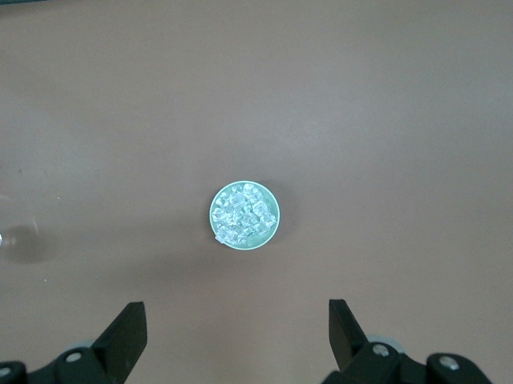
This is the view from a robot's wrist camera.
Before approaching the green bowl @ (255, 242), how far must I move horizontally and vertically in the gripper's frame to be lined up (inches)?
right 0.4, then down 3.4
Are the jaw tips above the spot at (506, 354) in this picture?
yes
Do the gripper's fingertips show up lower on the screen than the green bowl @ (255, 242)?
yes
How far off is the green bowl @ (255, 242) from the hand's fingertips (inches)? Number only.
17.6
